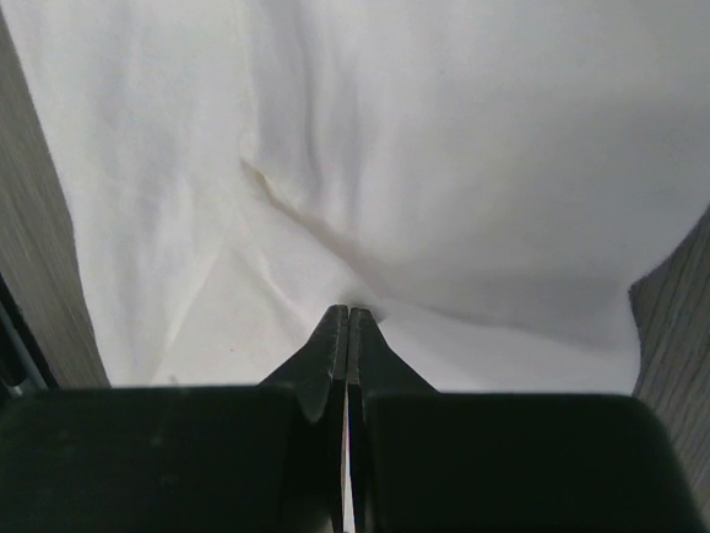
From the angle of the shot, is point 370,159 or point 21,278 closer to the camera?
point 370,159

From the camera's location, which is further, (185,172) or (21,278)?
(21,278)

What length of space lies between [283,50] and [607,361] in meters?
0.138

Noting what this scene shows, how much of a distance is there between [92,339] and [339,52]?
0.208 meters

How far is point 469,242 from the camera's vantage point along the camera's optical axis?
0.145 metres

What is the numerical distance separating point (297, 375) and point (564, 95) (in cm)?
9.5

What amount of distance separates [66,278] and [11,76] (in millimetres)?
95

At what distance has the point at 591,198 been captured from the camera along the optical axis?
0.427 ft

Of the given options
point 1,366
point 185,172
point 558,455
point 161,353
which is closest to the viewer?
point 558,455

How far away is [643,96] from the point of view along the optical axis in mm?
115

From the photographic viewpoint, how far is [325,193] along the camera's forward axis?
0.495ft

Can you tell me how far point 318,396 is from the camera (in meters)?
0.080

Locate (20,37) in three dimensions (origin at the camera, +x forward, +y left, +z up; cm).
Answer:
(16.2, 11.4, 7.8)

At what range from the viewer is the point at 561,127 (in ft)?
0.407

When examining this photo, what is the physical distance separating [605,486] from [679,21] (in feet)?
0.384

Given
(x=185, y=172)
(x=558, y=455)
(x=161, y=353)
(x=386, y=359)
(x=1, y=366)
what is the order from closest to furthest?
(x=558, y=455)
(x=386, y=359)
(x=185, y=172)
(x=161, y=353)
(x=1, y=366)

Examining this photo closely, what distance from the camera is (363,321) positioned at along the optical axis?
129 millimetres

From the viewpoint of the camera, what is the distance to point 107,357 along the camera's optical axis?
232mm

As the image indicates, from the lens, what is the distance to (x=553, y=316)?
152mm

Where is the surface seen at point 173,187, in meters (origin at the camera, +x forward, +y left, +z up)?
(0.176, 0.067, 0.029)

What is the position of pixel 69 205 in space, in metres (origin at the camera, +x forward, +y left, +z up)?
(0.193, 0.115, 0.025)

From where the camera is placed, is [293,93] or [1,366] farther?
[1,366]

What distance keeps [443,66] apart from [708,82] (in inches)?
2.44
